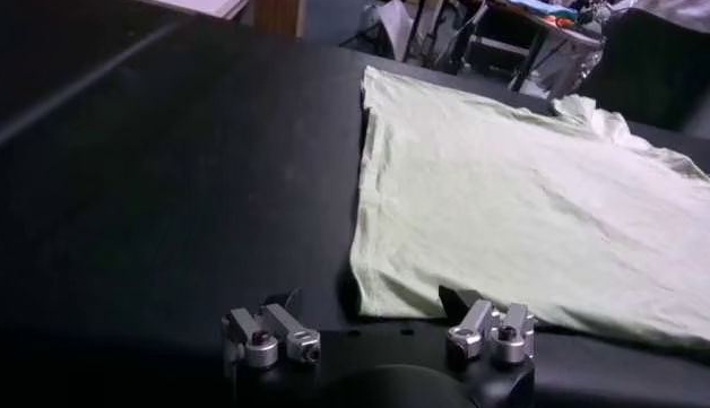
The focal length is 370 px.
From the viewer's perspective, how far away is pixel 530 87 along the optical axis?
110.48 inches

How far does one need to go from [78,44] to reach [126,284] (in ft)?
1.196

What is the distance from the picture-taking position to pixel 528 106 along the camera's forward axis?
645 mm

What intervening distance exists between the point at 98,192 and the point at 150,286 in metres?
0.094

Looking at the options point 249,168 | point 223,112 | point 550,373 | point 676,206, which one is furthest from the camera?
point 676,206

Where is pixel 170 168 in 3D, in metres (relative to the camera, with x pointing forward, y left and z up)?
(0.299, 0.148, 0.028)

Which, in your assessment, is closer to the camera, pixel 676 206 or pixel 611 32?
pixel 676 206

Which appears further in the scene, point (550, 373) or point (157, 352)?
point (550, 373)

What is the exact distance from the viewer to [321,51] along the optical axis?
606mm

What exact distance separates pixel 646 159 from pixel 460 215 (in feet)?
1.441

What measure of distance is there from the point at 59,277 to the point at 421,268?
0.222 metres

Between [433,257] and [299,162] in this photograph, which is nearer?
[433,257]

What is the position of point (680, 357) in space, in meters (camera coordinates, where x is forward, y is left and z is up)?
(0.269, -0.240, -0.113)

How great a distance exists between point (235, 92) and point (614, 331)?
42.8 centimetres

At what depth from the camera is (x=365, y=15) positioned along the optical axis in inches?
150.93

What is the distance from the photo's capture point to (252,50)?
541 mm

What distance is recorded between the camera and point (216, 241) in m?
0.254

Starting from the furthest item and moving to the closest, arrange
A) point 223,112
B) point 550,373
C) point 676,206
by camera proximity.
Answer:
point 676,206 → point 223,112 → point 550,373

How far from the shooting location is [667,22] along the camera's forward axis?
1.129m

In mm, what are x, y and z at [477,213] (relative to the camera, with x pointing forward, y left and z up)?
(343, -114, -8)

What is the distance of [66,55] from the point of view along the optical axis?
1.310ft

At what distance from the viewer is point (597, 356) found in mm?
253

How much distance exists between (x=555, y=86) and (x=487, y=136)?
5.214 feet
